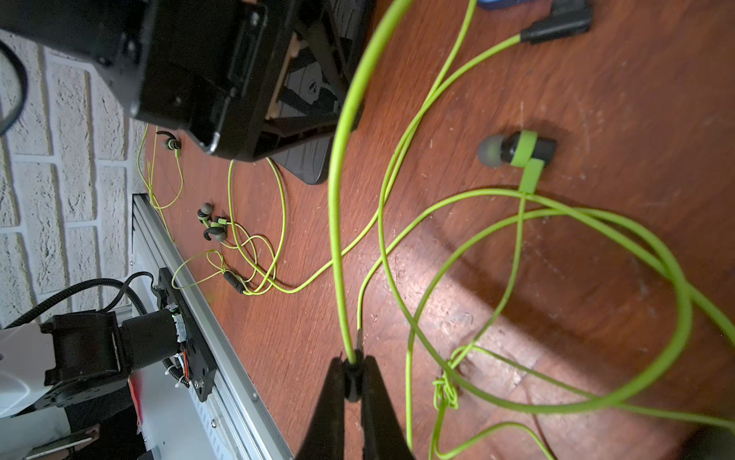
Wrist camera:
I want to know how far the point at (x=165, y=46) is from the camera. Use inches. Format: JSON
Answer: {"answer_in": 3.4}
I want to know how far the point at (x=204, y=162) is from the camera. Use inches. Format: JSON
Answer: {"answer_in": 11.2}
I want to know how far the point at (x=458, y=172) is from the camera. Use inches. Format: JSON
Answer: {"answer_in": 4.5}
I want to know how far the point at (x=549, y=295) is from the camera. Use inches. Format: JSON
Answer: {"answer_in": 3.9}
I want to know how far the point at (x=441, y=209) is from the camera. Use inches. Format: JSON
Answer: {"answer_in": 4.8}
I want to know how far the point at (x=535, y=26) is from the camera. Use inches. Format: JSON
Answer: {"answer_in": 3.5}
